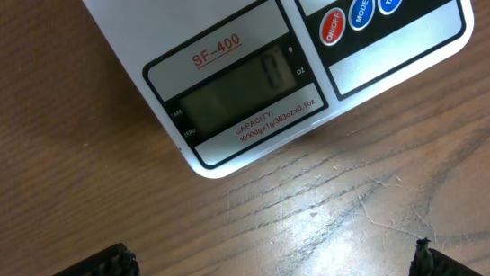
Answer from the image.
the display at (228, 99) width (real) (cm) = 2
